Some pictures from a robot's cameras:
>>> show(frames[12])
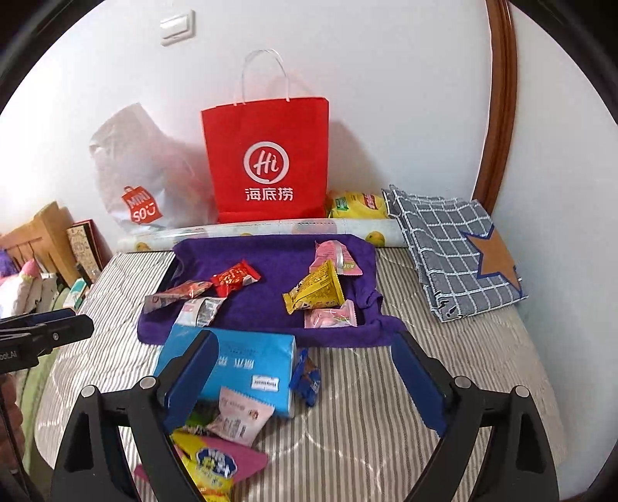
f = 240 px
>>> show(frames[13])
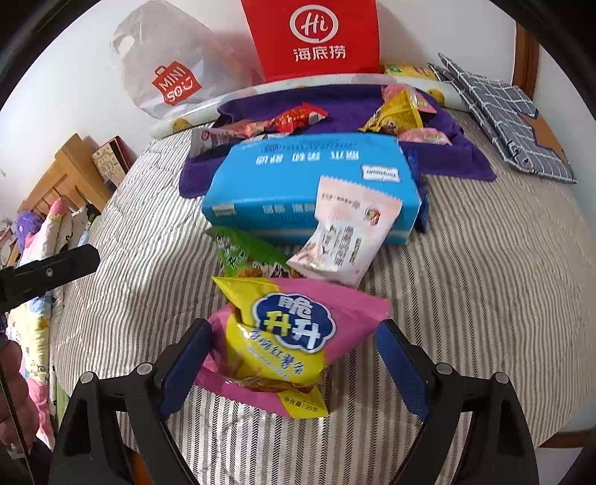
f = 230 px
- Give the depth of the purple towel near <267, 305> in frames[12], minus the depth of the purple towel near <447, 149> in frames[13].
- 6.7 in.
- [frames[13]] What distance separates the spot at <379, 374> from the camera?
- About 5.2 in.
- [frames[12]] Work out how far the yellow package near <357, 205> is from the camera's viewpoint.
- About 19.7 in.
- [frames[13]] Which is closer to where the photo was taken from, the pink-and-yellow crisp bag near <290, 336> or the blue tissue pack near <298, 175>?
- The pink-and-yellow crisp bag.
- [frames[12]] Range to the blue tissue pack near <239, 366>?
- About 8.6 in.
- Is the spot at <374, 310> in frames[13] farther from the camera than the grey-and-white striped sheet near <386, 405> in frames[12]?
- No.
